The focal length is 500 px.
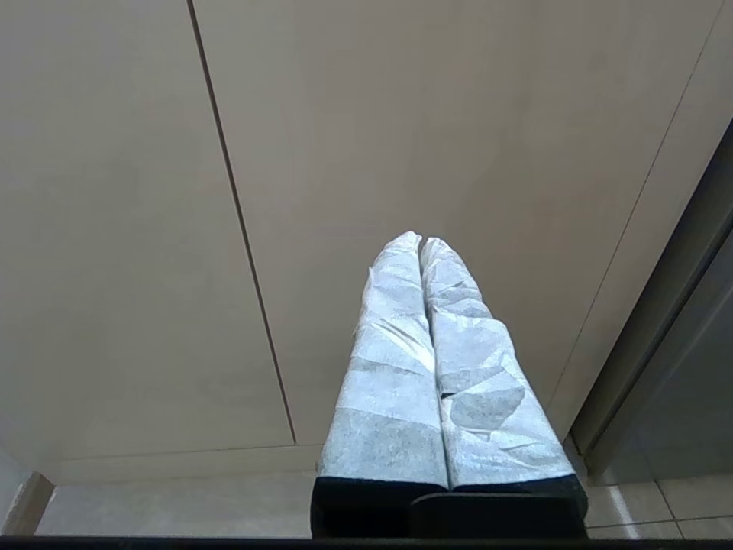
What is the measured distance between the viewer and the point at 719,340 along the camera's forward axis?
0.545m

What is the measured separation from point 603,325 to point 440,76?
16.06 inches

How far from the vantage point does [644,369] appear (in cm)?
64.5

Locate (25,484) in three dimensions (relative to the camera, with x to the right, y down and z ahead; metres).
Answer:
(-0.579, 0.357, 0.839)

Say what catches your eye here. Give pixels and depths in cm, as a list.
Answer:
- cupboard door [458,114]: 41.5 cm

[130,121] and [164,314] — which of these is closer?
[130,121]

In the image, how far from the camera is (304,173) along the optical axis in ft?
1.461

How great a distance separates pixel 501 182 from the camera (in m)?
0.464

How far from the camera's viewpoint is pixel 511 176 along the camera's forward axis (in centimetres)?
46.1

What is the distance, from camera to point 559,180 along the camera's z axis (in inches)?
18.37

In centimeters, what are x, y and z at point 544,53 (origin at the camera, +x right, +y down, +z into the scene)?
(13.9, -17.2, 38.2)

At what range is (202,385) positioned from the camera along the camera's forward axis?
2.212ft

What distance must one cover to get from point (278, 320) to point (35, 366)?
32.1cm

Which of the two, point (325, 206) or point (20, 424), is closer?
point (325, 206)

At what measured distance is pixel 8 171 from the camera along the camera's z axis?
430mm

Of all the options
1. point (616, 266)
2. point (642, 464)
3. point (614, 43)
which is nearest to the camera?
point (614, 43)

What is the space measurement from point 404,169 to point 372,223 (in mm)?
68

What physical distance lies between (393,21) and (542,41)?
11.6cm
